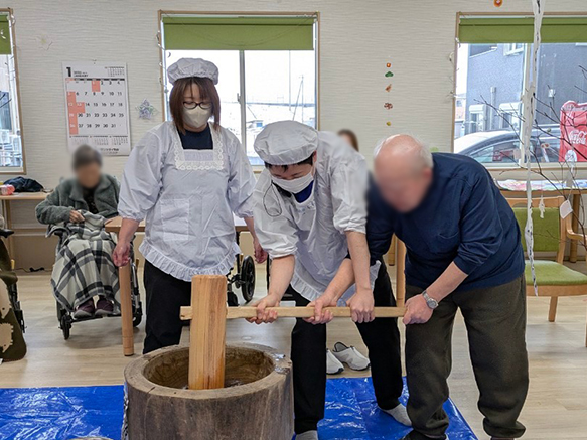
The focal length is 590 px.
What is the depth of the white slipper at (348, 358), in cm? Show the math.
Opposite edges: (335, 343), (366, 369)
Physical size across the line of sight ~ 20.0 cm
Size in the image = sqrt((366 - 335)**2 + (369 - 343)**2) = 40 px
Distance = focal length * physical size / size in the image = 590 * 20.0 / 40 = 295.0 cm
